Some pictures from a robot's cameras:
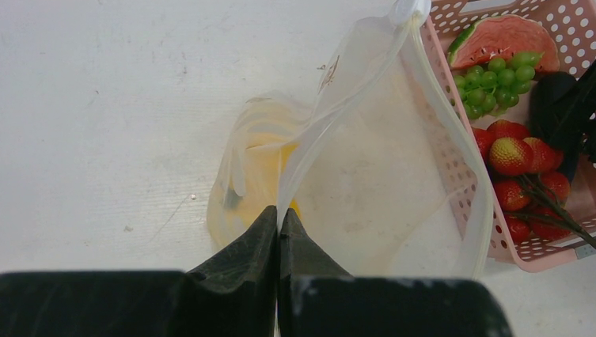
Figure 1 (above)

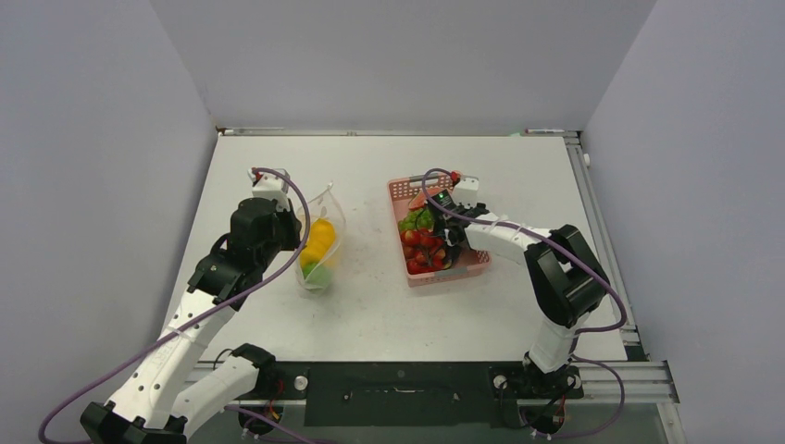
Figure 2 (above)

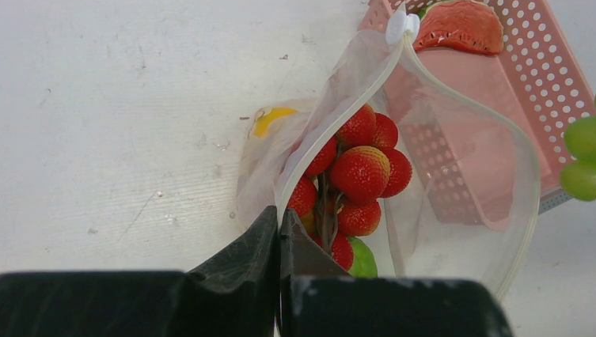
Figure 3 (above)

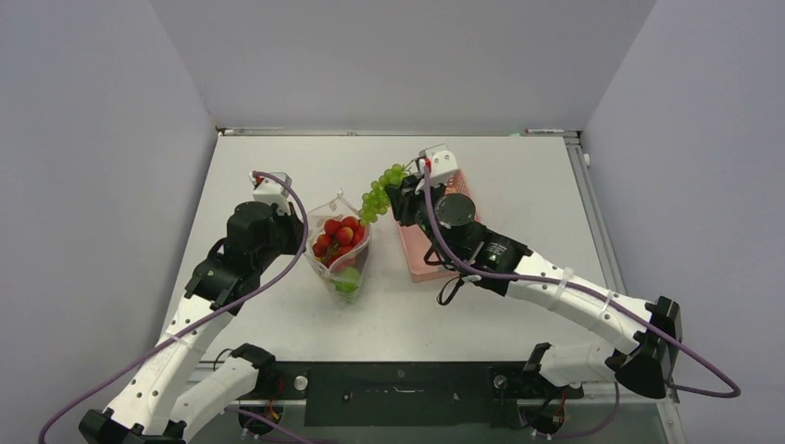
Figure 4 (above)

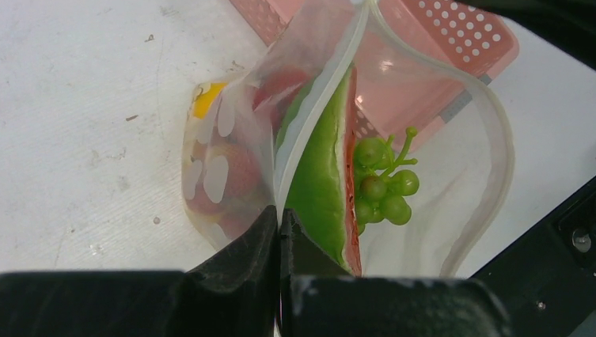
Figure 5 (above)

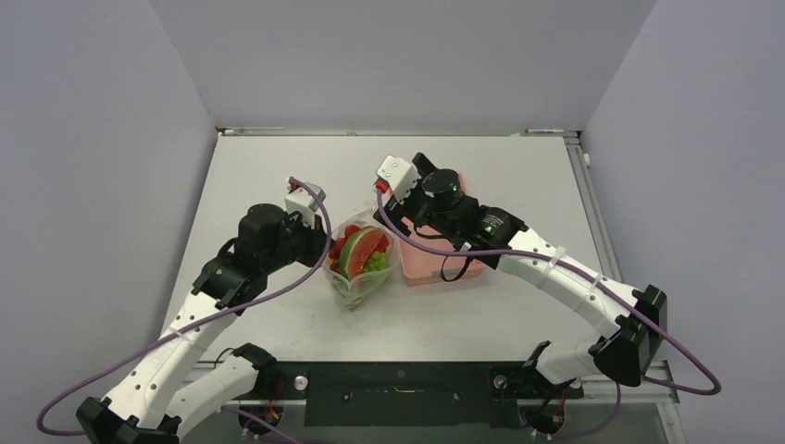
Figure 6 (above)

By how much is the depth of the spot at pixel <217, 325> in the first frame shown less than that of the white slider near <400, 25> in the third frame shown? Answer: 11.0 cm.
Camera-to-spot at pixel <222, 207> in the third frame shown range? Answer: 36.3 cm.
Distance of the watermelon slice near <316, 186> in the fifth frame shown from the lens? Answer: 17.5 cm.
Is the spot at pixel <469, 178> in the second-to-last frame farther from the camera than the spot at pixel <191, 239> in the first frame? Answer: Yes.
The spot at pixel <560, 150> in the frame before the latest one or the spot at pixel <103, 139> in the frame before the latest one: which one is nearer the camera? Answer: The spot at pixel <103, 139> in the frame before the latest one.
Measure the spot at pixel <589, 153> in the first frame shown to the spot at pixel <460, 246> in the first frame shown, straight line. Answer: 15.6 cm.
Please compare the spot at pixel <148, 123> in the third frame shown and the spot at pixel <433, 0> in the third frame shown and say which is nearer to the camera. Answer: The spot at pixel <148, 123> in the third frame shown.
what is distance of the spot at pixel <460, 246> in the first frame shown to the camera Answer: 39.6 cm.
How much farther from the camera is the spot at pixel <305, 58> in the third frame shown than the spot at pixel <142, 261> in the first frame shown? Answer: 7.6 cm.
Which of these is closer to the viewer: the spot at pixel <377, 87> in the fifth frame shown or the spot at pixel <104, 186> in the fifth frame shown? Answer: The spot at pixel <104, 186> in the fifth frame shown.
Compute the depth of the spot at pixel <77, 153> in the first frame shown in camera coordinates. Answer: 35.8 cm.
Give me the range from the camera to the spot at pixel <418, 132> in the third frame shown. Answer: 39.3 cm.
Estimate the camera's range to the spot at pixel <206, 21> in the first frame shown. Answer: 41.0 cm.
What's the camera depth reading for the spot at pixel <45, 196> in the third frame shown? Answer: 32.7 cm.
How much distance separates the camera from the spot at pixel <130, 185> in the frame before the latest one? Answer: 33.9 cm.
